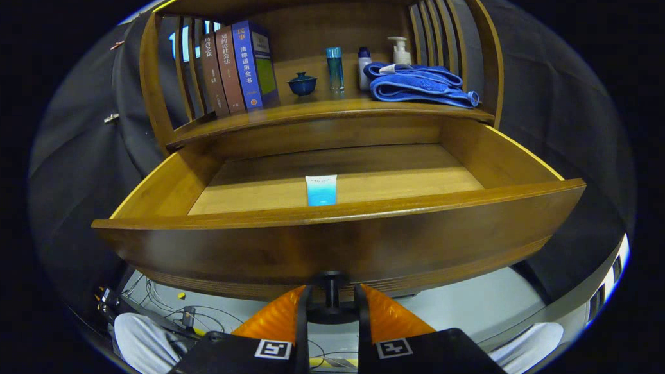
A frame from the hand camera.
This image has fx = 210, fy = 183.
Along the camera's viewing axis, the surface at x=173, y=281 is 13.6 centimetres out.
Comparing how far the surface at x=287, y=103 and the surface at x=391, y=209 are from the camera, the nearer is the surface at x=391, y=209.
The camera sees the surface at x=486, y=245 at a depth of 12.1 centimetres.
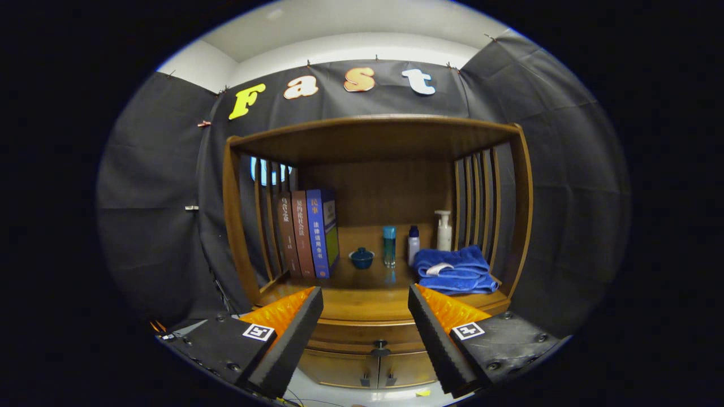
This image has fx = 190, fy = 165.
Along the camera's viewing axis, the surface at x=287, y=242 is 45.4 centimetres out.
Comparing how far the surface at x=365, y=97 and the surface at x=298, y=182 are from the camera, the nearer is the surface at x=298, y=182.
The camera sees the surface at x=241, y=138 at a depth of 25.8 centimetres.
